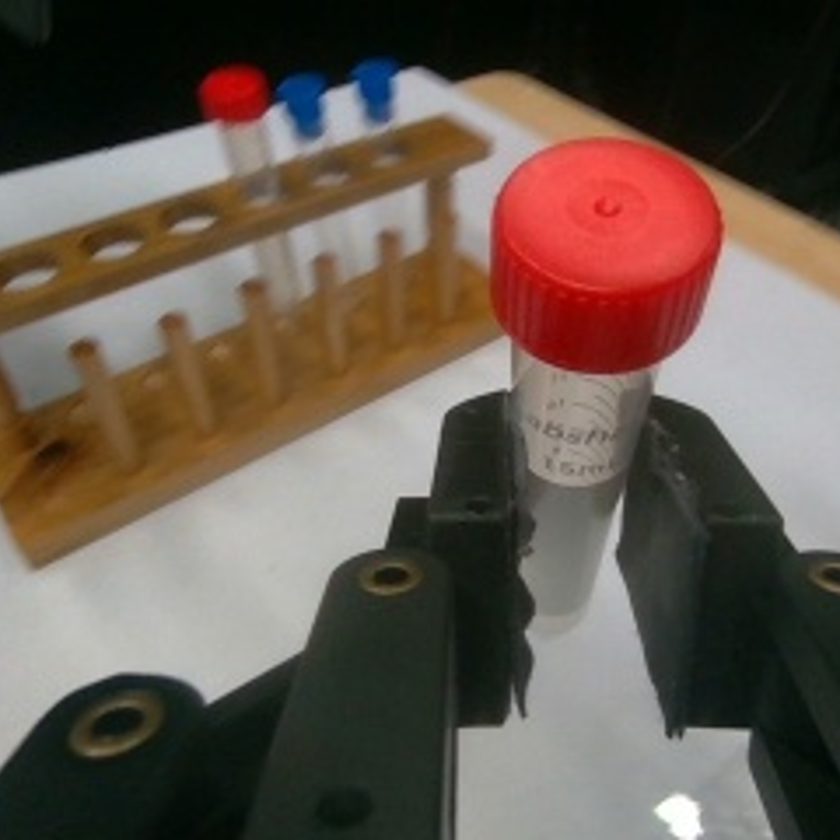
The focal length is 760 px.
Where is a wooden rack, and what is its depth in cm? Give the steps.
Location: (92, 456)
Endpoints: (171, 199), (254, 455)
Apparent size = √((254 - 171)² + (455 - 199)²) = 269 px
Real size ≈ 10.4 cm
Distance from the camera = focal length × real size / apparent size = 760 × 10.4 / 269 = 29.4 cm
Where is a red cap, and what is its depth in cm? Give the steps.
Location: (236, 85)
Endpoints: (201, 92), (267, 92)
Apparent size = 267 - 201 = 66 px
Real size ≈ 2.2 cm
Distance from the camera = focal length × real size / apparent size = 760 × 2.2 / 66 = 25.3 cm
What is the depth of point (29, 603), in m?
0.263
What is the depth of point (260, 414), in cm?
31.1
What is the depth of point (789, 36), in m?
1.325
